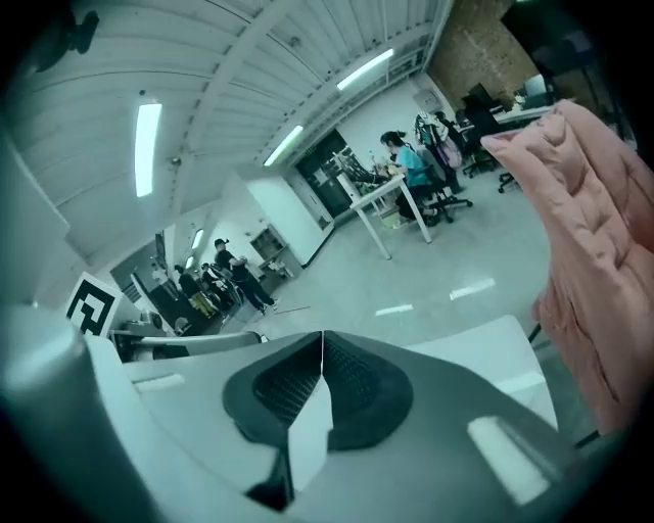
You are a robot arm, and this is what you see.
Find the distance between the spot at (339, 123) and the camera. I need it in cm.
360.3 cm
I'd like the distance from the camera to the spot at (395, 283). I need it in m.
1.334 m
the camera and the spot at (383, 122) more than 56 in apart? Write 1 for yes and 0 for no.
1
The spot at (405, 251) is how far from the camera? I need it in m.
1.635 m
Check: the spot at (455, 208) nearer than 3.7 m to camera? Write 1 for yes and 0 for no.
1
